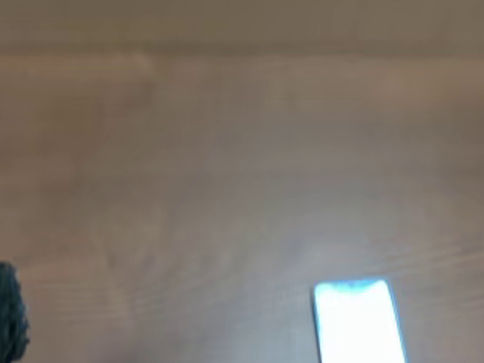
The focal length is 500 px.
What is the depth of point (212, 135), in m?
0.55
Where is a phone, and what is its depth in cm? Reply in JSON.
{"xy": [359, 334], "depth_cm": 44.8}
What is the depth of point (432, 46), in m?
0.64
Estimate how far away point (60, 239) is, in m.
0.48
